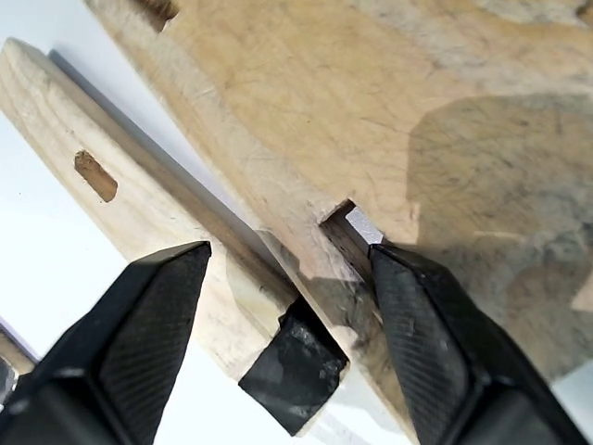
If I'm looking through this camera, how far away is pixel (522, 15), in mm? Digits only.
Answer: 78
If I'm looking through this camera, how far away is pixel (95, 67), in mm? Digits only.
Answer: 151
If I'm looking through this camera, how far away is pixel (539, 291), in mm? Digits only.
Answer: 77
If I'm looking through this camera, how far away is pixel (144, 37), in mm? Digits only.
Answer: 121
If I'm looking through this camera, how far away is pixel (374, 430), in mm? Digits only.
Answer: 105
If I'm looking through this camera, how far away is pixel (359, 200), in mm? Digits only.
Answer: 92
